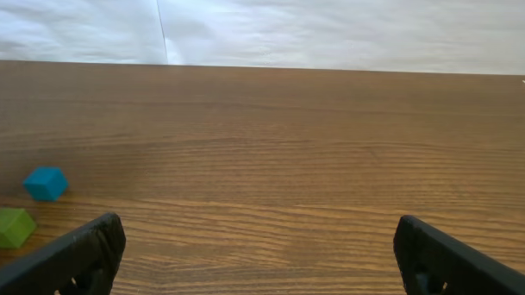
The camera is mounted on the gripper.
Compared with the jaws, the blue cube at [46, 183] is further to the left in the image.
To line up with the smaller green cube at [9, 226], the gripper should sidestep left.
